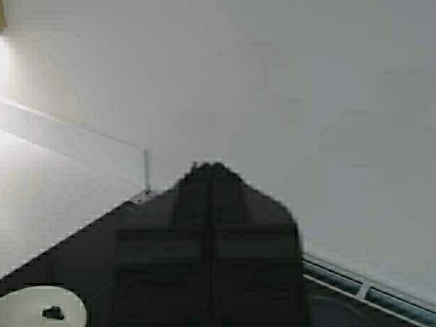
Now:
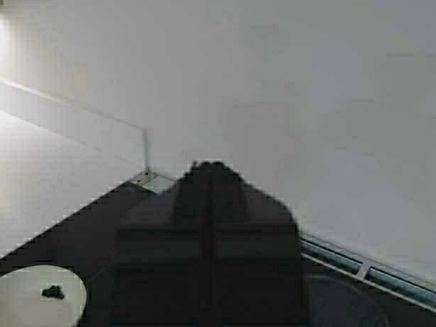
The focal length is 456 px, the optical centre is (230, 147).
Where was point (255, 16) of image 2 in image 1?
[255, 37]
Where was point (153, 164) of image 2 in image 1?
[153, 184]
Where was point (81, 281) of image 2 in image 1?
[81, 302]
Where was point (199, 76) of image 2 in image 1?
[200, 96]
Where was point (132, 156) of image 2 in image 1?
[132, 177]
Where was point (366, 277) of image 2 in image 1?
[371, 299]
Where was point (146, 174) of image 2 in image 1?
[146, 194]
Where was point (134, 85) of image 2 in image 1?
[135, 107]
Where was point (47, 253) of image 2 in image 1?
[46, 276]
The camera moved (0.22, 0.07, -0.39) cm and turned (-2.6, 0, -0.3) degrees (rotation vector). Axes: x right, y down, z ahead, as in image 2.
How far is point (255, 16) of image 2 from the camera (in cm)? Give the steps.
In image 1: (255, 37)
Lens distortion: small
Corrected for the turn = (255, 37) rotated by (2.6, 0, 0.3) degrees = (256, 15)
Shift in x = 256 - 255 = 1 px, too small to triangulate
Estimated depth ~ 74.4 cm
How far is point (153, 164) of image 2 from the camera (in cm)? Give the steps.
In image 1: (153, 184)
Lens distortion: small
Corrected for the turn = (153, 184) rotated by (2.6, 0, 0.3) degrees = (153, 163)
Shift in y = 163 - 164 = -1 px, too small to triangulate
Estimated depth ~ 102.3 cm
